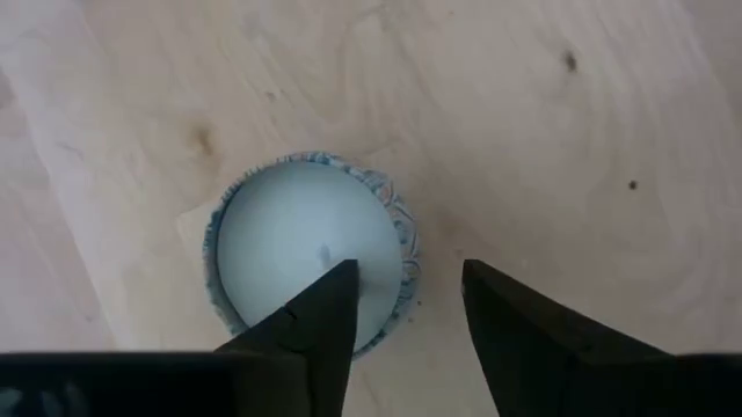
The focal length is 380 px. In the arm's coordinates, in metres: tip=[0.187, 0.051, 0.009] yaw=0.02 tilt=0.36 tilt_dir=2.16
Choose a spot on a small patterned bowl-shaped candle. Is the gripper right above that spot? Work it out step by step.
Small patterned bowl-shaped candle: pixel (307, 248)
Where the gripper would land: (408, 273)
Error right in the image ≈ -0.026 m
Error up in the image ≈ 0.009 m
Image right, in the arm's axes = (cos(yaw), sin(yaw)) = (cos(0.02), sin(0.02)) = (1.000, 0.020)
Image up, in the arm's axes = (-sin(yaw), cos(yaw)) = (-0.020, 1.000)
Move = error right × image right + error up × image up = -0.026 × (1.000, 0.020) + 0.009 × (-0.020, 1.000) = (-0.026, 0.008) m
Goal = tip + move = (0.187, 0.051) + (-0.026, 0.008) = (0.161, 0.059) m
Length of the move = √((-0.026)² + 0.008²) = 0.027 m
Lined up (within 0.02 m)? 0.027 ≥ 0.02, so no
